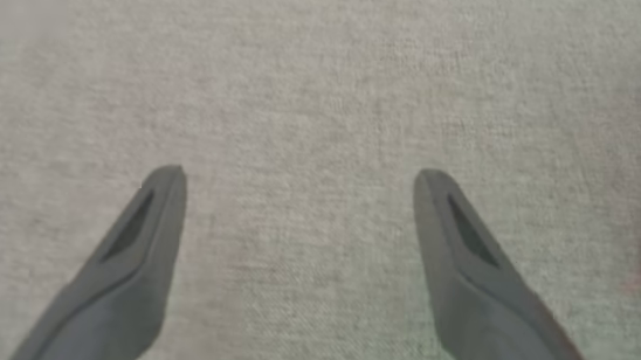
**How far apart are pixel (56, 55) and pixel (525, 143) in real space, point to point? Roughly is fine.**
16 centimetres

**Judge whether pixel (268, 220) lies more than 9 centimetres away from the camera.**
yes

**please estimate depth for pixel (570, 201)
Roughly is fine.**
17 centimetres

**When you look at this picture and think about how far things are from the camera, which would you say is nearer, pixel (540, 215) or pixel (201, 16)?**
pixel (540, 215)

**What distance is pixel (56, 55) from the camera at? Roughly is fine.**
20 centimetres

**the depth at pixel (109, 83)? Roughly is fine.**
19 centimetres

